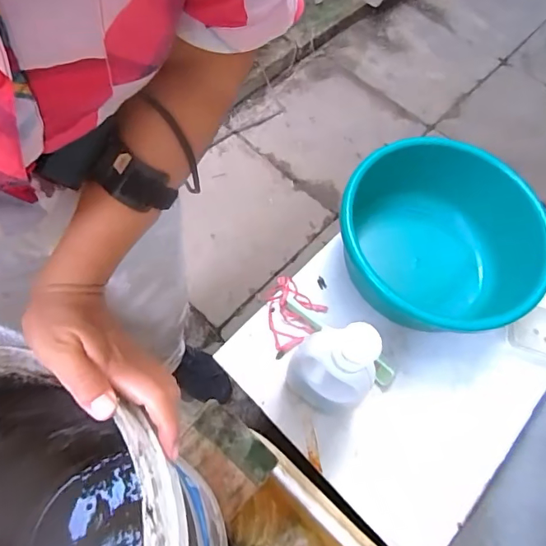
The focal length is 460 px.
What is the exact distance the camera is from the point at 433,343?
89.1 cm

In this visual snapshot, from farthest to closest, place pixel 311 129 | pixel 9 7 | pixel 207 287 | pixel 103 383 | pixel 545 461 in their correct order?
pixel 311 129
pixel 207 287
pixel 545 461
pixel 103 383
pixel 9 7

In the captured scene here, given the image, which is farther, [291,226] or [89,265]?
[291,226]

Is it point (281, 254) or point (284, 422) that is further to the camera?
point (281, 254)

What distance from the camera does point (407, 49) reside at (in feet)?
5.370

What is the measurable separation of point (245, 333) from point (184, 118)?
20.75 inches

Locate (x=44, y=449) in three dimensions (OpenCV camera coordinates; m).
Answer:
(-0.269, 0.202, 0.556)

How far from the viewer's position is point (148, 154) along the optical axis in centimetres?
33.4

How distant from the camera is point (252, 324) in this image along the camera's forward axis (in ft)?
2.670

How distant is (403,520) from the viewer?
0.761 metres

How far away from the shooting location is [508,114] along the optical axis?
1.559 metres

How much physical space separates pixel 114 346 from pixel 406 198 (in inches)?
25.61

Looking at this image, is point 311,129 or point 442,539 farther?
point 311,129

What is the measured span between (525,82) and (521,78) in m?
0.020

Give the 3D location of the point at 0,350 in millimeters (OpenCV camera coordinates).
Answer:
(-214, 58, 364)

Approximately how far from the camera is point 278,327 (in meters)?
0.814

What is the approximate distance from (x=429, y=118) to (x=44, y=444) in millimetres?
1425

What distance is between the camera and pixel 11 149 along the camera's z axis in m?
0.215

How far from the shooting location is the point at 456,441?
0.821 metres

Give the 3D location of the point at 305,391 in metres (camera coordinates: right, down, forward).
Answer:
(0.051, 0.182, 0.747)

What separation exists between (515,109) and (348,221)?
1219 millimetres

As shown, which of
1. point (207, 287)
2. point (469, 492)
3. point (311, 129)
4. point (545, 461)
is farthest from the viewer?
point (311, 129)

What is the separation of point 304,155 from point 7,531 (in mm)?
1183
